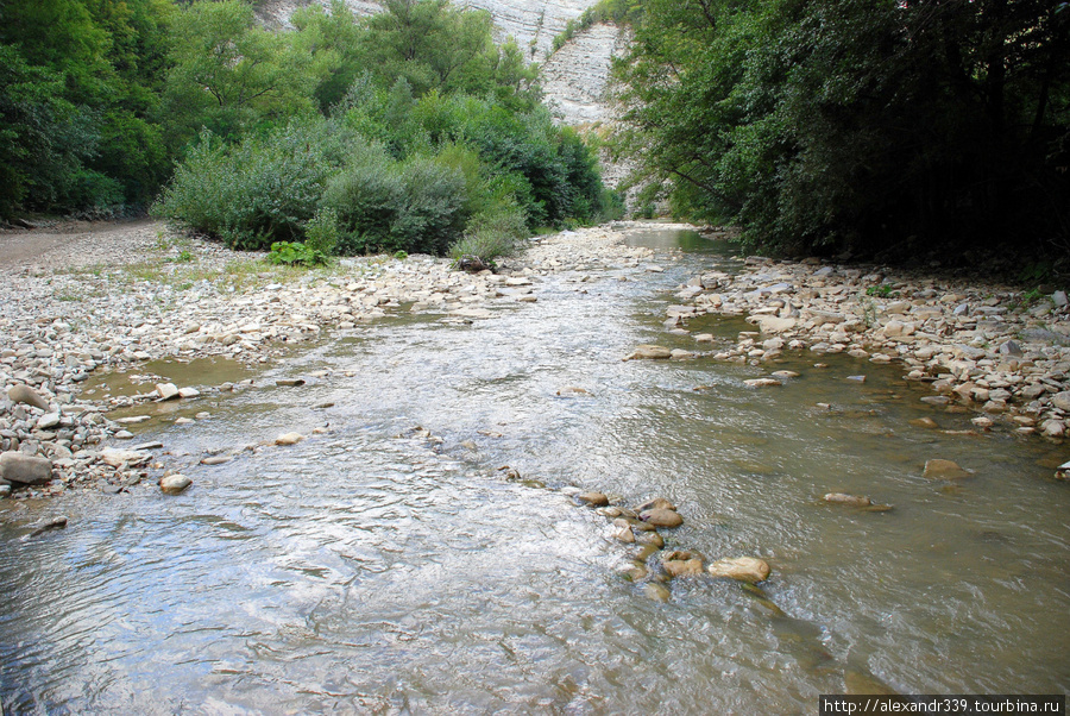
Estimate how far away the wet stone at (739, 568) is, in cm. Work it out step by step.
Endpoints: (709, 565), (768, 574)
Actual span: about 29.3 cm
Span in the image = sqrt((768 - 709)^2 + (574 - 565)^2) = 60 px
Focal length: about 600 px
Depth = focal length * actual span / span in the image = 600 * 29.3 / 60 = 293.0 cm
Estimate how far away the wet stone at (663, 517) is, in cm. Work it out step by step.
Endpoints: (639, 515), (683, 520)
Actual span: about 25.2 cm
Span in the image = sqrt((683 - 639)^2 + (520 - 515)^2) = 44 px
Depth = focal length * actual span / span in the image = 600 * 25.2 / 44 = 343.6 cm
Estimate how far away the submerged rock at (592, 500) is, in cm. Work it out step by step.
Endpoints: (577, 498), (608, 499)
Actual span: about 18.8 cm
Span in the image = sqrt((608 - 577)^2 + (499 - 498)^2) = 31 px
Depth = focal length * actual span / span in the image = 600 * 18.8 / 31 = 363.9 cm
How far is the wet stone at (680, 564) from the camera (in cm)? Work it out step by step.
Endpoints: (662, 563), (703, 560)
Actual span: about 20.5 cm
Span in the image = sqrt((703 - 662)^2 + (563 - 560)^2) = 41 px
Depth = focal length * actual span / span in the image = 600 * 20.5 / 41 = 300.0 cm
